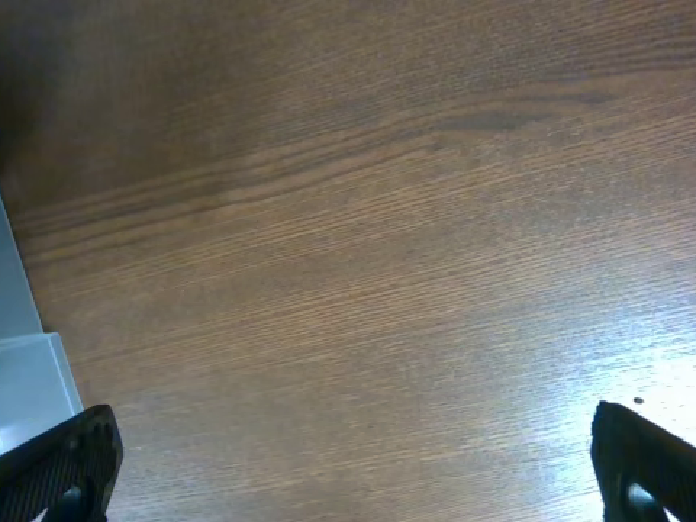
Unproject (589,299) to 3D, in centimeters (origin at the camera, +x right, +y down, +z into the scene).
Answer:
(14.0, 2.2, 27.3)

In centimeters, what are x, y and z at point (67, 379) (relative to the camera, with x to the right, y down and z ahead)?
(-18.6, 7.8, 30.8)

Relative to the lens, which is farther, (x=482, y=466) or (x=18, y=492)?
(x=482, y=466)

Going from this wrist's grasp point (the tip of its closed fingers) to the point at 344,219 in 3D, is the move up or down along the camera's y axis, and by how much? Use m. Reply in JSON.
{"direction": "up", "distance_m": 0.060}

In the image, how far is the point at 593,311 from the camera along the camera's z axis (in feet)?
0.896

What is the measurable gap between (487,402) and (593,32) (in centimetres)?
22.2

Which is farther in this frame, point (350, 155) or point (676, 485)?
point (350, 155)

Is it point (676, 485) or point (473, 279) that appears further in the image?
point (473, 279)

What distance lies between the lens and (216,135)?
29.1 cm

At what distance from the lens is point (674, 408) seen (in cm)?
27.1

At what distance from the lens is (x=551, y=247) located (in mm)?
274

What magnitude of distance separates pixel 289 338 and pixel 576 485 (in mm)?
193

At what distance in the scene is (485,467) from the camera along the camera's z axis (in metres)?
0.285

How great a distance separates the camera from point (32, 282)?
30.9 centimetres

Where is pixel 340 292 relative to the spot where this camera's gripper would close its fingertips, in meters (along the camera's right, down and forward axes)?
(-0.004, -0.016, 0.193)

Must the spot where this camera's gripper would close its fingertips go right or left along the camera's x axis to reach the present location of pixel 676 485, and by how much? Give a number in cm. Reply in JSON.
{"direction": "right", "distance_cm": 4.9}

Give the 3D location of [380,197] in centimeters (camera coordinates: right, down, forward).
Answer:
(2.0, -3.8, 28.3)

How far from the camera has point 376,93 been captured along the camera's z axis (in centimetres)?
27.9

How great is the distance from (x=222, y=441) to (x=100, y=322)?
0.111 meters

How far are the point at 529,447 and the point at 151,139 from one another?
30.0 centimetres

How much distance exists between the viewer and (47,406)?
30.0cm

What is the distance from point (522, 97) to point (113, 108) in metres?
0.251

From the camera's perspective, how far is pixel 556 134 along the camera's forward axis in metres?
0.270

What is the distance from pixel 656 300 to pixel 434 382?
13.5 centimetres

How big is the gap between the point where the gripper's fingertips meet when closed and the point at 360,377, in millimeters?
199
